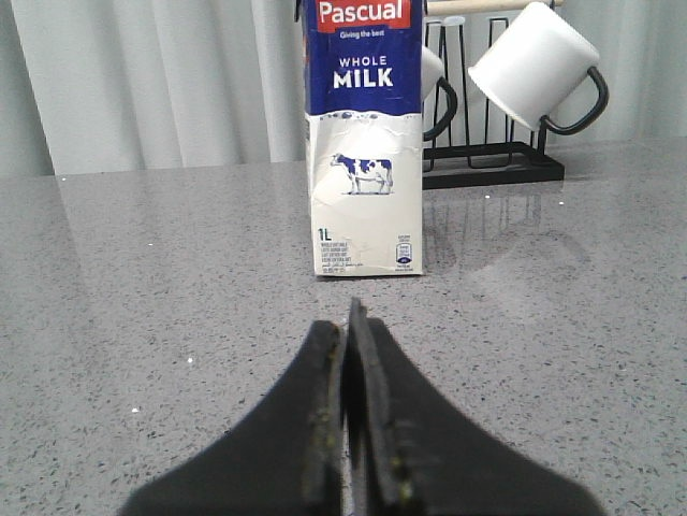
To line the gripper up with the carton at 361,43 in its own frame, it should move 1.4 cm to the right and 6.9 cm up.
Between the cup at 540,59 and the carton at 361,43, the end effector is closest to the carton.
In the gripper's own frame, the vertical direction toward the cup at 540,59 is up.
